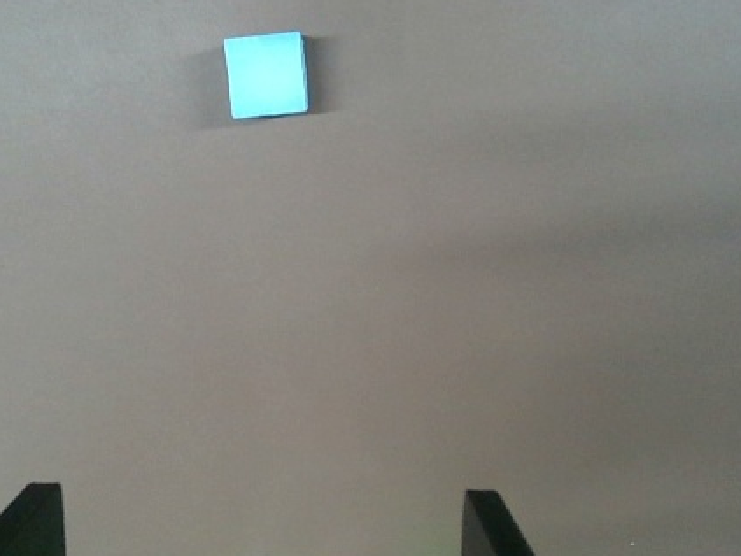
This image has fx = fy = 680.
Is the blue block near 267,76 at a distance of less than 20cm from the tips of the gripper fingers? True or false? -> False
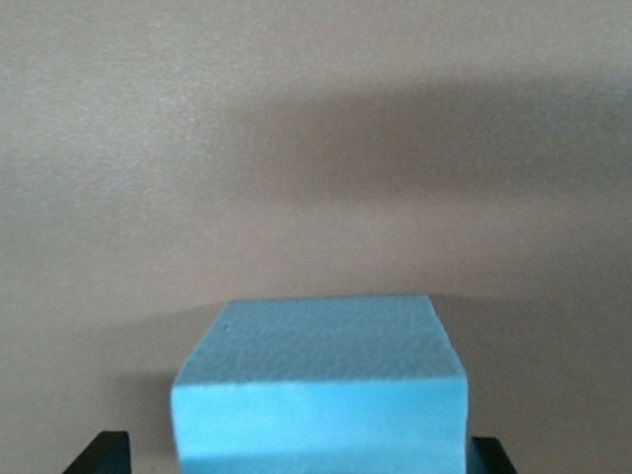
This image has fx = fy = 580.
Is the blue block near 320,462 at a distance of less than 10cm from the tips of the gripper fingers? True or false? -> True
